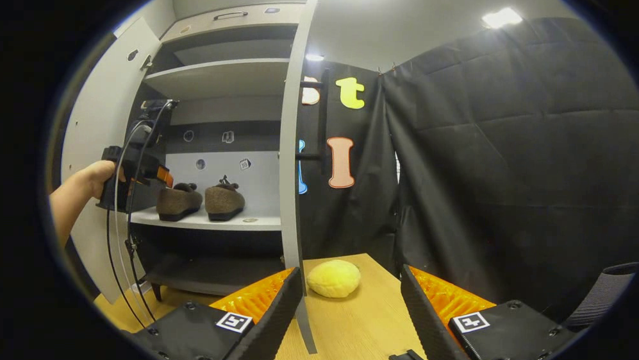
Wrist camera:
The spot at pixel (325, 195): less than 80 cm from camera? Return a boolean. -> False
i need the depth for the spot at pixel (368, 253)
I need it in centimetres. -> 109.2 cm.
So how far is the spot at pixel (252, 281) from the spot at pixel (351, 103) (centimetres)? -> 108.9 cm.
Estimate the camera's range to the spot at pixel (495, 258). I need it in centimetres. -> 51.7 cm.
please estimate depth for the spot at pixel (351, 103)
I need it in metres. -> 1.103 m.
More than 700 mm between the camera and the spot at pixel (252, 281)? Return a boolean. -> False
